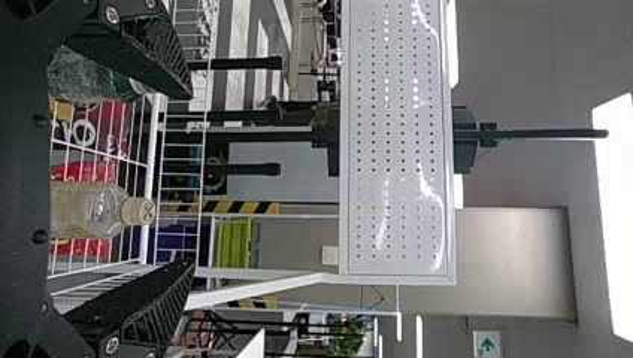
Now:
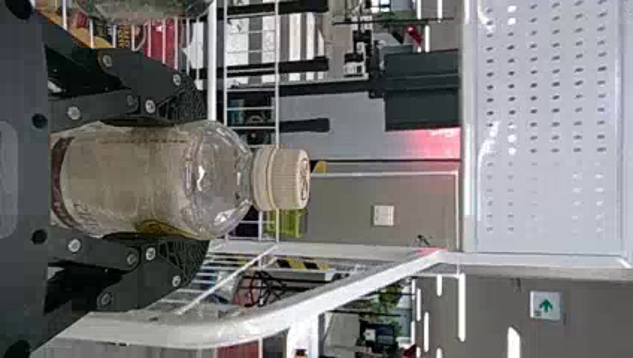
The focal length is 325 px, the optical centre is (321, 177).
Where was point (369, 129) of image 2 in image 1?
[317, 174]
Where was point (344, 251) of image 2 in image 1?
[249, 273]
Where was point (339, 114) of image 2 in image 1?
[289, 159]
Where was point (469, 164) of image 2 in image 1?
[342, 204]
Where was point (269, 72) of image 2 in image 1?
[230, 118]
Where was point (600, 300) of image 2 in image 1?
[531, 337]
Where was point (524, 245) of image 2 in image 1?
[383, 268]
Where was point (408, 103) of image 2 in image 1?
hidden
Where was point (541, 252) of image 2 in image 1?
[394, 274]
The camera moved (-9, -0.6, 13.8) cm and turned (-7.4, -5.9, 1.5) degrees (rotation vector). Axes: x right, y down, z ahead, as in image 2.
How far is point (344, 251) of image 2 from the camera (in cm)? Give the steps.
In image 1: (249, 273)
Lens distortion: small
Corrected for the turn = (249, 273) rotated by (7.4, 5.9, -1.5) degrees = (287, 229)
Shift in x = 287 - 344 = -57 px
Pixels from centre = 287 - 321 = -34 px
Depth = (focal length × move right - pixels from centre × move ahead) / shift = (325 × (-9) - (-34) × 13.8) / (-57) = (-2925 - (-469.2)) / (-57) = -2455.8 / (-57) = 43.1 cm
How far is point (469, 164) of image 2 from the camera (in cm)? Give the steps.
In image 1: (342, 204)
Lens distortion: small
Corrected for the turn = (342, 204) rotated by (7.4, 5.9, -1.5) degrees = (376, 161)
Shift in x = 376 - 469 = -93 px
Pixels from centre = 376 - 321 = 55 px
Depth = (focal length × move right - pixels from centre × move ahead) / shift = (325 × (-9) - 55 × 13.8) / (-93) = (-2925 - 759) / (-93) = -3684 / (-93) = 39.6 cm
